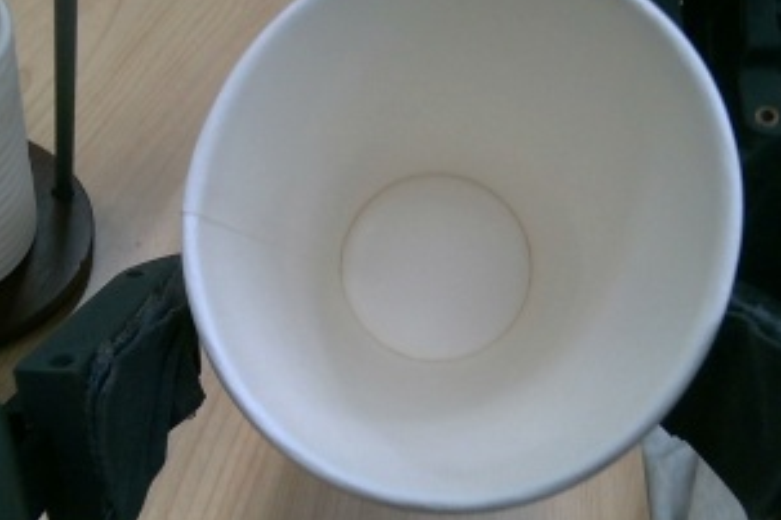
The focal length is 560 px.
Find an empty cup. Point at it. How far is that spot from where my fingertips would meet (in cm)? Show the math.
Where the fingertips would meet: pixel (408, 288), depth: about 11.2 cm
Empty cup: pixel (457, 266), depth: about 11.9 cm
Ahead = object depth - fingertip depth = 11.9 - 11.2 = 0.7 cm
Right of the fingertips: about 1.1 cm
Down from the fingertips: about -0.4 cm
Total distance = sqrt(ahead^2 + right^2 + down^2) = sqrt(0.7^2 + 1.1^2 + (-0.4)^2) = 1.4 cm
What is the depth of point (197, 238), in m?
0.07
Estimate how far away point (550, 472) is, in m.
0.08
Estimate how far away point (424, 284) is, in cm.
12.2
